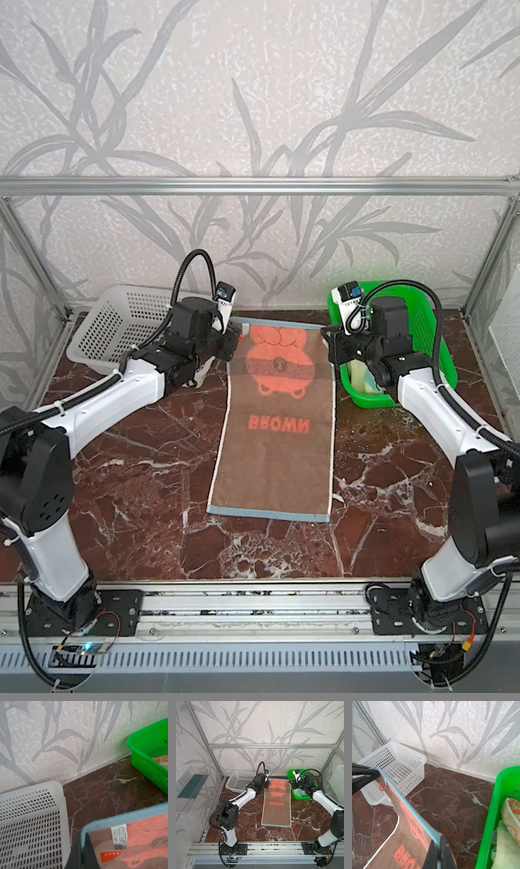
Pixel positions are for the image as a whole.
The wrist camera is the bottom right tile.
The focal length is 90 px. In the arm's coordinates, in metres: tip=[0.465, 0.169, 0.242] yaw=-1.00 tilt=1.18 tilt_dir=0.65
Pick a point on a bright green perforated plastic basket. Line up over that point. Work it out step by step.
Bright green perforated plastic basket: at (496, 791)
Where the gripper would land: (453, 859)
Gap right in the image ~ 0.137 m
Gap up in the image ~ 0.131 m
Image right, in the arm's axes = (cos(yaw), sin(yaw)) = (cos(-1.00), sin(-1.00)) = (0.540, -0.841)
Image up, in the arm's axes = (-sin(yaw), cos(yaw)) = (0.841, 0.540)
Move = gap right * image right + gap up * image up = 0.137 * (0.540, -0.841) + 0.131 * (0.841, 0.540) = (0.184, -0.044) m
New position = tip + move = (0.465, 0.169) + (0.184, -0.044) = (0.649, 0.125) m
Distance to move = sqrt(0.184**2 + (-0.044)**2) = 0.189 m
Lined up to begin with (within 0.02 m)? 0.189 >= 0.02, so no
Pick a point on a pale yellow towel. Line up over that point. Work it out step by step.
Pale yellow towel: at (507, 846)
Where the gripper would land: (453, 859)
Gap right in the image ~ 0.130 m
Gap up in the image ~ 0.017 m
Image right, in the arm's axes = (cos(yaw), sin(yaw)) = (cos(-1.00), sin(-1.00)) = (0.540, -0.841)
Image up, in the arm's axes = (-sin(yaw), cos(yaw)) = (0.841, 0.540)
Move = gap right * image right + gap up * image up = 0.130 * (0.540, -0.841) + 0.017 * (0.841, 0.540) = (0.084, -0.100) m
New position = tip + move = (0.465, 0.169) + (0.084, -0.100) = (0.549, 0.069) m
Distance to move = sqrt(0.084**2 + (-0.100)**2) = 0.131 m
Lined up to begin with (within 0.02 m)? 0.131 >= 0.02, so no
